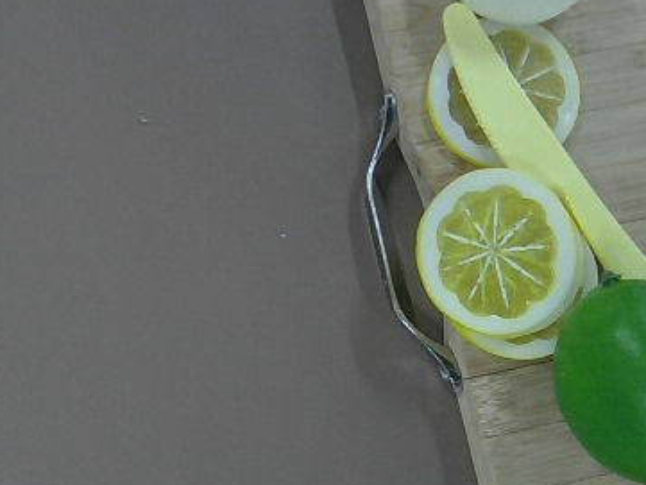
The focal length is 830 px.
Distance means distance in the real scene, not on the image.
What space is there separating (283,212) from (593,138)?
0.404 feet

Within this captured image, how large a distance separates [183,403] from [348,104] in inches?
5.33

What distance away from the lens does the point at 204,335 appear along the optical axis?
31.8cm

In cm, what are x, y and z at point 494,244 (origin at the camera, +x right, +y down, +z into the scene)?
(6.1, 0.1, 30.6)

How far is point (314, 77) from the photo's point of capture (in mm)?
340

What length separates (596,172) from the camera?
1.100ft

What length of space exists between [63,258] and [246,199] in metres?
0.07

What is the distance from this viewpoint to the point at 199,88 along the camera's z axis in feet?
1.09

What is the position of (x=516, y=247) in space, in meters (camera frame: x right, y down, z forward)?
(0.069, 0.002, 0.307)

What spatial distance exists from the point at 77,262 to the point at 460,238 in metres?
0.14

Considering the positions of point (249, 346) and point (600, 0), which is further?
point (600, 0)

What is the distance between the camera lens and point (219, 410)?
1.031ft

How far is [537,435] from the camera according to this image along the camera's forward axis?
315mm

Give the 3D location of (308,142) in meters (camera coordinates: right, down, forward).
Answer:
(-0.006, -0.040, 0.335)

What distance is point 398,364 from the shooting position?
327 mm

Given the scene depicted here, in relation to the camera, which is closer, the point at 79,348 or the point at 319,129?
the point at 79,348

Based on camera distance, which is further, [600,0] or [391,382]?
[600,0]

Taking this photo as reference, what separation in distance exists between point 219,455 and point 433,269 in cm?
10.7

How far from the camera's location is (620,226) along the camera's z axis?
32.3 cm

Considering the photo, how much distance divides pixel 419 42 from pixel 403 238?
7.6 centimetres

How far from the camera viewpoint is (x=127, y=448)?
1.007 ft
